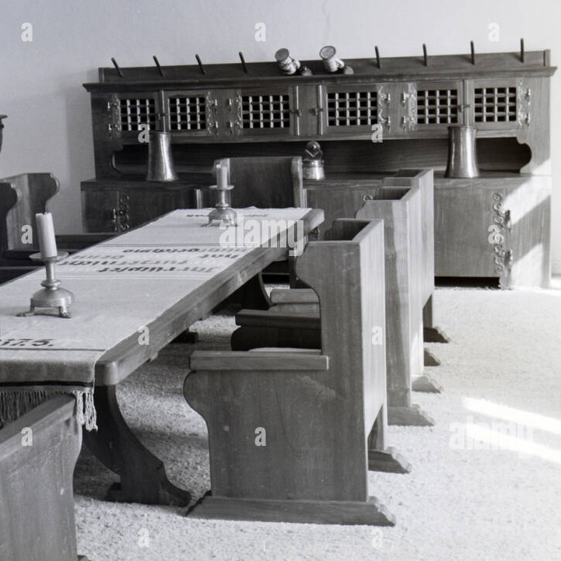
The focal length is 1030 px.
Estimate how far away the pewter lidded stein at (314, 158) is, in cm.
652.7
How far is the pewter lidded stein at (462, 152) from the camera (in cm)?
623.8
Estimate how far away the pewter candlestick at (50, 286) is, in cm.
308.2
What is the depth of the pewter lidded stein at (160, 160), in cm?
666.4
